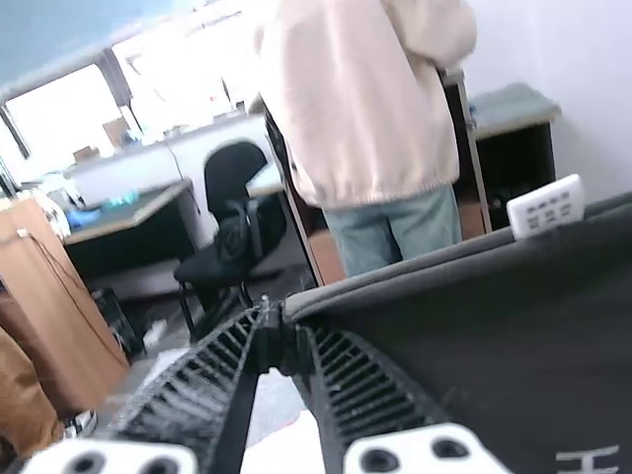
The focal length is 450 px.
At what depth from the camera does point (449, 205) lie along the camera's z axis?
1.149 meters

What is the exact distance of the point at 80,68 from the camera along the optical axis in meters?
2.447

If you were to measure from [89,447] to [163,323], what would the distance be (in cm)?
269.4

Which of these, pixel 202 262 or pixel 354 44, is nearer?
pixel 354 44

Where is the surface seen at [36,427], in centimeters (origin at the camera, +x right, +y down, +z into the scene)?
(-98.5, 70.9, 164.0)

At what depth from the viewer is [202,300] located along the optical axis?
2395mm

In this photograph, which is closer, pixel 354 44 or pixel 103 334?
pixel 354 44

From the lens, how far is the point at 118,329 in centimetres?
236.5

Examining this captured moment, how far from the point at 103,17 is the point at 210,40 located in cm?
56.1

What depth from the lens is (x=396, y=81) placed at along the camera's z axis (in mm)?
1006

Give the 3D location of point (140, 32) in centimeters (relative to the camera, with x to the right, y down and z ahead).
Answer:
(-84.8, -103.1, 232.0)

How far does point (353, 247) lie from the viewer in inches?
49.21

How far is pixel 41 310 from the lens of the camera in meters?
1.817

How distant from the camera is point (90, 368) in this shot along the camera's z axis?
1977 millimetres

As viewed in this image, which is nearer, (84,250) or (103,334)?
(103,334)

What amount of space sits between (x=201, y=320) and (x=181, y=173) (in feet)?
2.746

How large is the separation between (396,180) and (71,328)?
1587 millimetres
